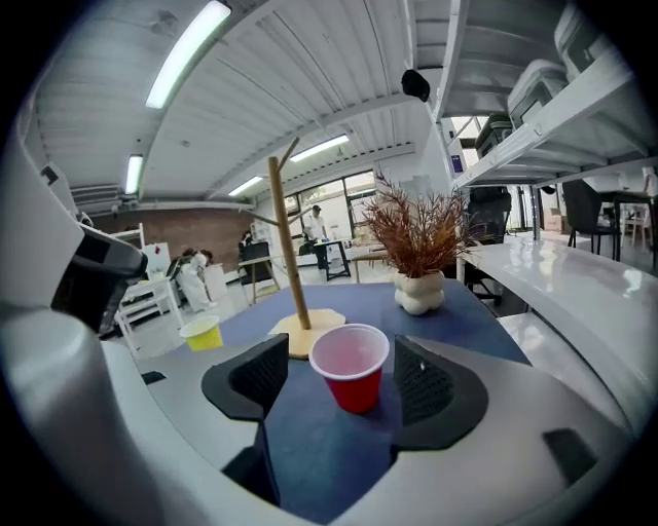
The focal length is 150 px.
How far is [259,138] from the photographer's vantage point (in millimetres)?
2186

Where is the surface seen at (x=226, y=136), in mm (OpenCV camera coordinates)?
(-1844, -2100, 1836)

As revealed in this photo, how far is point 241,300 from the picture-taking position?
2.697 meters

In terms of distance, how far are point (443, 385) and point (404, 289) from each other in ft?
0.861

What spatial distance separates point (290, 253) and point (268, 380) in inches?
8.51

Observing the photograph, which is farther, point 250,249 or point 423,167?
point 423,167

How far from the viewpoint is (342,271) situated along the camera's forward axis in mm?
3246

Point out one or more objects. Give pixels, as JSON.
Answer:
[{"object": "cup", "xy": [351, 366]}]

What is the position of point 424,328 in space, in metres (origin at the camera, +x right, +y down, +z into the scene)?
(0.149, 0.115, 0.236)

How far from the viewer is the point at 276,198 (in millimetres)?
246

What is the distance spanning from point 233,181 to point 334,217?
289.3 centimetres

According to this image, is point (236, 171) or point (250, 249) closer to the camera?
point (250, 249)

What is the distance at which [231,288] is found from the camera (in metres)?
3.811

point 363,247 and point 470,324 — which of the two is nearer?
point 470,324

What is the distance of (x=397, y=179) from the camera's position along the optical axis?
11.032 feet

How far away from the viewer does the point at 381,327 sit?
0.886 feet

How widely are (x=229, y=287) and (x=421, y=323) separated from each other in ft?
16.589

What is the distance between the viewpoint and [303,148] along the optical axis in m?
2.901
